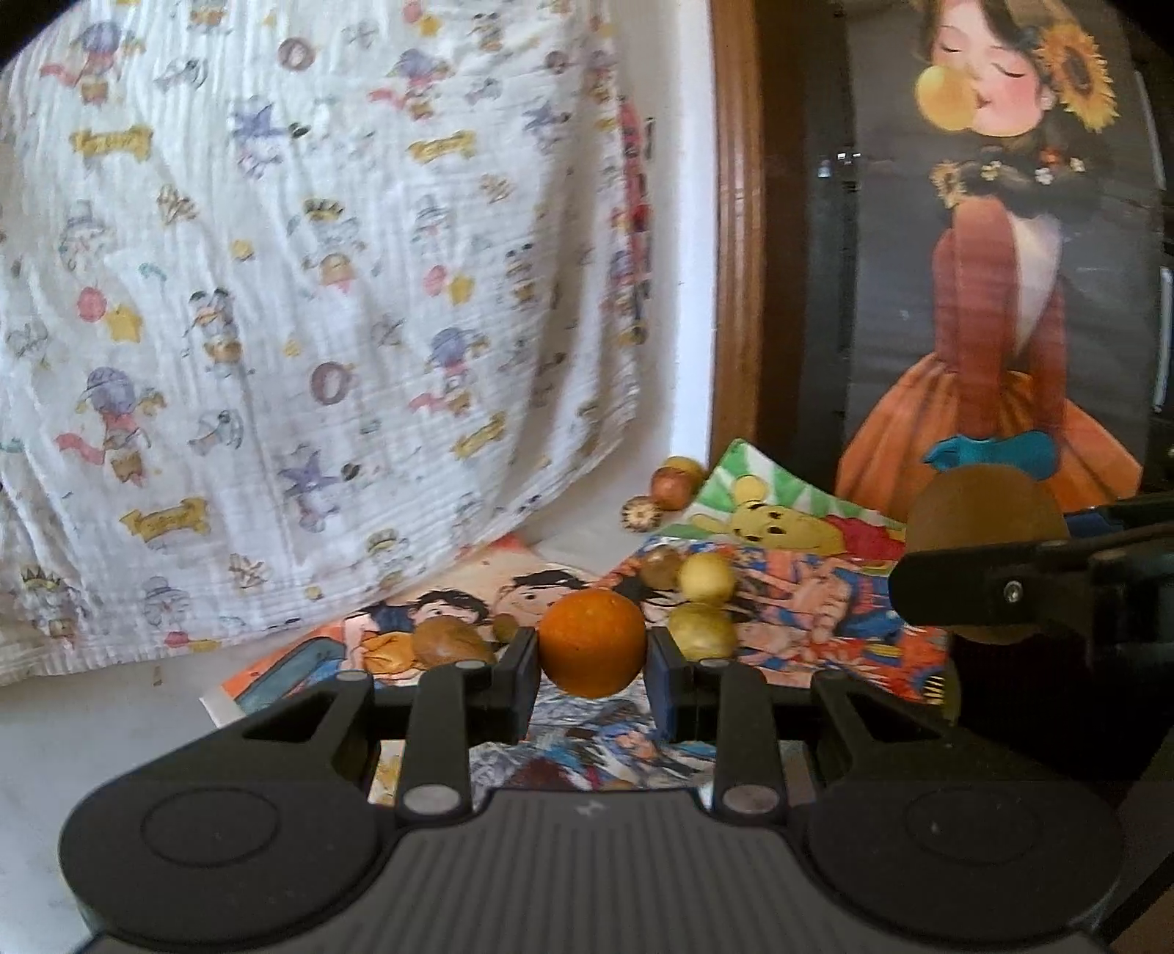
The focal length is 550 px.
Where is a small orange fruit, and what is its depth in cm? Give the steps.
Pixel: (593, 643)
Opposite edges: (592, 589), (592, 698)
Apparent size = 698 - 589 = 109 px
Real size ≈ 3.0 cm
Depth = focal length × real size / apparent size = 550 × 3.0 / 109 = 15.1 cm
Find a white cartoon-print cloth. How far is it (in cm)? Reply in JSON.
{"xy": [320, 276], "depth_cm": 35.9}
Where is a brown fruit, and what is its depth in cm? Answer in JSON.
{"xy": [442, 641], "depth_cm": 40.8}
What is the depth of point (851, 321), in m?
0.839
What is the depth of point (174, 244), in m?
0.263
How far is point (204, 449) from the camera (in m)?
0.324
